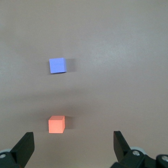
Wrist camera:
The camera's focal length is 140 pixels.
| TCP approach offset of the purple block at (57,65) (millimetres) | 414 |
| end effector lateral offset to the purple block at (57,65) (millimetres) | left by 92 |
